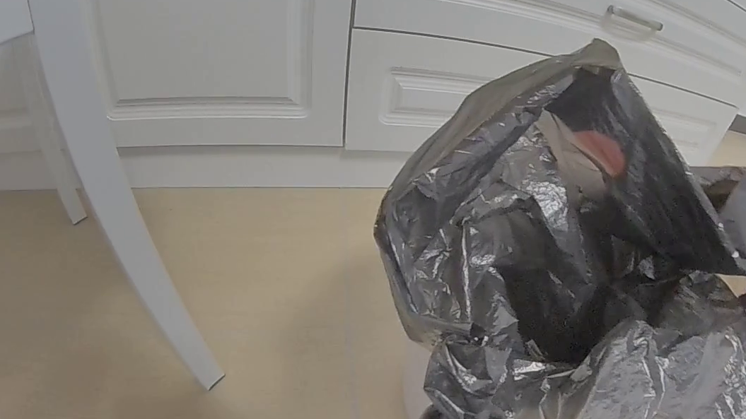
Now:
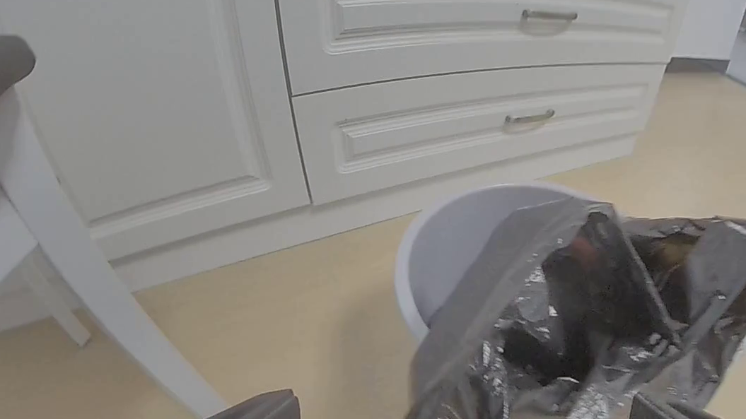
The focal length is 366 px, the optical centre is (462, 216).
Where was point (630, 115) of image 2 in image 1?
[690, 152]
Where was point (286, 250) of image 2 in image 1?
[304, 189]
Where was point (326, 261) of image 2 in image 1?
[341, 210]
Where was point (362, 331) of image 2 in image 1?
[355, 288]
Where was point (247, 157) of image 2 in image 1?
[291, 77]
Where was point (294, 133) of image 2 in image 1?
[345, 66]
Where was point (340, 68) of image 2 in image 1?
[409, 12]
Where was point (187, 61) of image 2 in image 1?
out of view
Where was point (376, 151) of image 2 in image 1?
[423, 110]
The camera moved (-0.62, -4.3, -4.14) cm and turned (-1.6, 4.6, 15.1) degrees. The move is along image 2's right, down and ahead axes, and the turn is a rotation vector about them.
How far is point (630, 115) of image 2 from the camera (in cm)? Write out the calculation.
Same point in image 1: (690, 152)
Lens distortion: too large to triangulate
Estimated depth ≈ 80.2 cm
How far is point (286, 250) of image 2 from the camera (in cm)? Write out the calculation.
Same point in image 1: (304, 189)
Lens distortion: too large to triangulate
Estimated depth ≈ 58.1 cm
